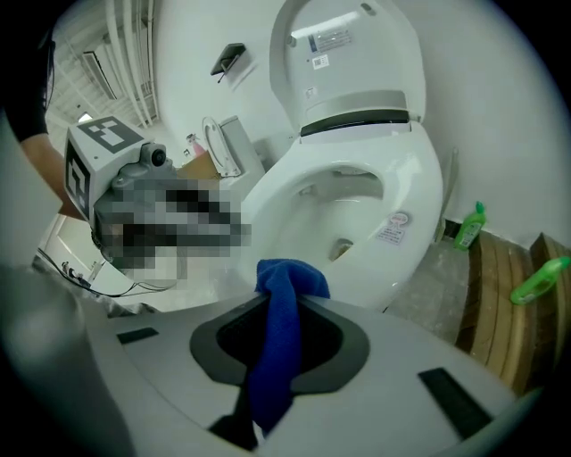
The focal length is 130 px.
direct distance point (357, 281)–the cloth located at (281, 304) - 0.09 m.
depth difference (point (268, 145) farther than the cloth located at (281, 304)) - 0.77 m.
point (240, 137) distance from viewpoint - 0.69 m.
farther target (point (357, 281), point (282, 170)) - Point (282, 170).
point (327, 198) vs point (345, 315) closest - Point (345, 315).
